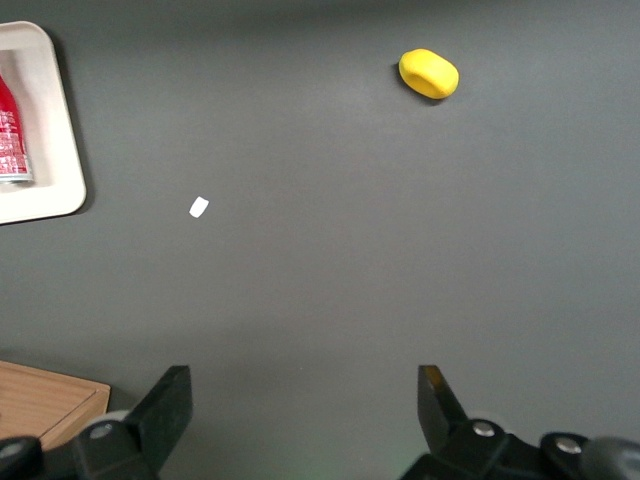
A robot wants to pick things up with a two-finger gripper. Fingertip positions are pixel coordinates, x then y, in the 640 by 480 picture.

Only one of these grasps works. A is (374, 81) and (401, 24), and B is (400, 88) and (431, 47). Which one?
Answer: B

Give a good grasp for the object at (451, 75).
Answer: [[414, 104], [436, 45]]

